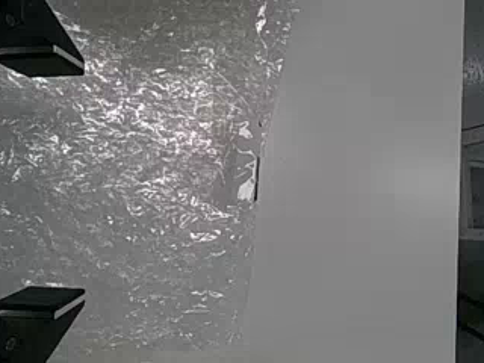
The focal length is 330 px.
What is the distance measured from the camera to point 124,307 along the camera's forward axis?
181mm

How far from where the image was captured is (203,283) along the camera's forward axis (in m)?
0.197

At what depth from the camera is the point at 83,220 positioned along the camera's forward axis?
17.6cm

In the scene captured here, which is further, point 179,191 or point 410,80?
point 410,80

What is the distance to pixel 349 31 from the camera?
0.291 metres

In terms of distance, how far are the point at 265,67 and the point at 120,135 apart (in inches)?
4.19

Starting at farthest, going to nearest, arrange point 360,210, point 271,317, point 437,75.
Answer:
point 437,75
point 360,210
point 271,317

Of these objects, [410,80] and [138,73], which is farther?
[410,80]

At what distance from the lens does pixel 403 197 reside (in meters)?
0.296

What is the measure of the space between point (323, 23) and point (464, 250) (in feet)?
5.270

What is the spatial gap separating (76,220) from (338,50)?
0.800ft

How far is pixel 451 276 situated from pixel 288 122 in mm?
215

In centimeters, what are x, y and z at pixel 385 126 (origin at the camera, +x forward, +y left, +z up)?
(29.6, -12.8, 5.0)

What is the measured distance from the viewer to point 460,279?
1472mm

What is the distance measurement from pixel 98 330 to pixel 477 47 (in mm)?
2114

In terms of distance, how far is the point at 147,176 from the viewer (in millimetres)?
189

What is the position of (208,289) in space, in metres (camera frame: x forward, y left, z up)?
(0.198, 0.021, -0.065)

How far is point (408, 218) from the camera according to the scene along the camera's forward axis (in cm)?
29.6

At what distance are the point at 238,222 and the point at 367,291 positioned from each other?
0.139m

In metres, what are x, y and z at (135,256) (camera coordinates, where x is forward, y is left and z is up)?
(0.183, 0.060, -0.042)

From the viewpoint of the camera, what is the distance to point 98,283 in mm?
176

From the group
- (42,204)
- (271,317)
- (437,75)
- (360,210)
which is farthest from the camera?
(437,75)

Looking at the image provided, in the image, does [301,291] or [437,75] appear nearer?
[301,291]
